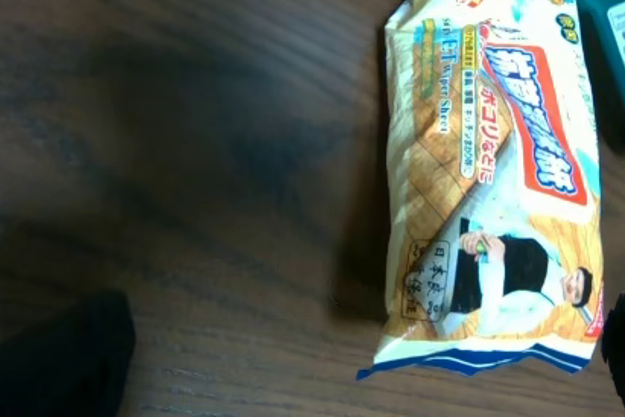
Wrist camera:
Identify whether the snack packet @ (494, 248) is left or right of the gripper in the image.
Right.
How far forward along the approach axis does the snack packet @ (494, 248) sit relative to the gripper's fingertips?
Around 0.067 m.
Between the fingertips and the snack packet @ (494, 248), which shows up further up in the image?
The snack packet @ (494, 248).
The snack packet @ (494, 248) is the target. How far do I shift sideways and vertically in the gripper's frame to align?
Right 0.046 m and down 0.035 m.
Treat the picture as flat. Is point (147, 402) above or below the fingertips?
Below.
